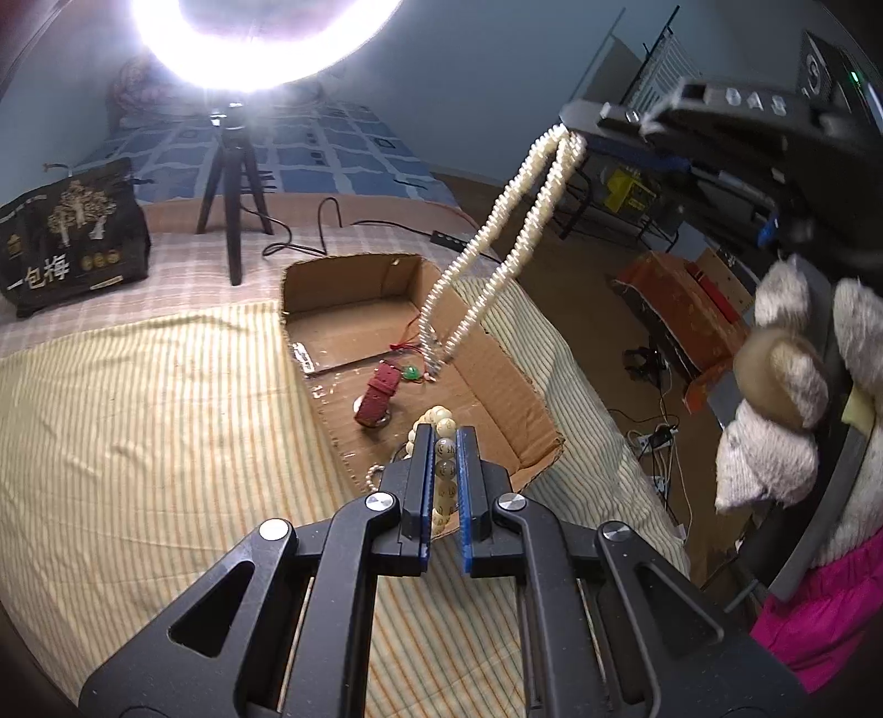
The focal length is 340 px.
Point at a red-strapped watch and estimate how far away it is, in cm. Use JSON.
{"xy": [372, 407], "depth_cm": 24.7}
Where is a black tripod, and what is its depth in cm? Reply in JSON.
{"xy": [234, 153], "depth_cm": 26.6}
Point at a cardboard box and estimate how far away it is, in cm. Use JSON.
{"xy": [345, 307], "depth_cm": 35.8}
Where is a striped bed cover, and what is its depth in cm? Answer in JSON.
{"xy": [164, 454], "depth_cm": 19.2}
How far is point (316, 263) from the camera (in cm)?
30.6
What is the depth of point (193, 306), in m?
0.288
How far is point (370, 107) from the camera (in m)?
1.286
